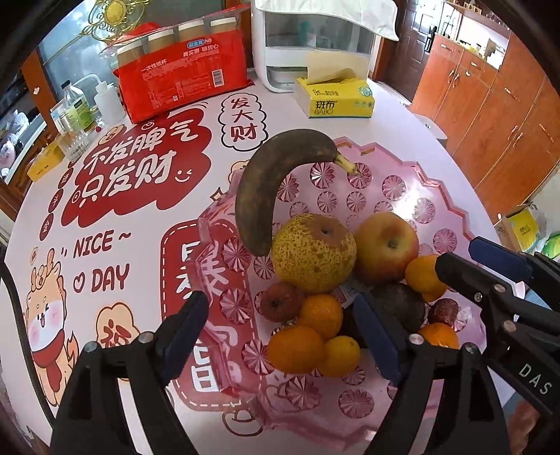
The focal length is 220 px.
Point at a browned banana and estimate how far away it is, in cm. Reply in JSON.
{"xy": [292, 149], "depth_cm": 16.9}
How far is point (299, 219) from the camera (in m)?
0.170
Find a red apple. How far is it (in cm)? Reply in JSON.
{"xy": [387, 244], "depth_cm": 17.0}
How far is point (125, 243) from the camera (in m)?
0.228
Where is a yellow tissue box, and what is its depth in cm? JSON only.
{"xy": [349, 97], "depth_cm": 31.0}
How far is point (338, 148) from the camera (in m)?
0.205
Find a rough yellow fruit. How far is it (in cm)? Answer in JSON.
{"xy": [314, 250], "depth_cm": 15.3}
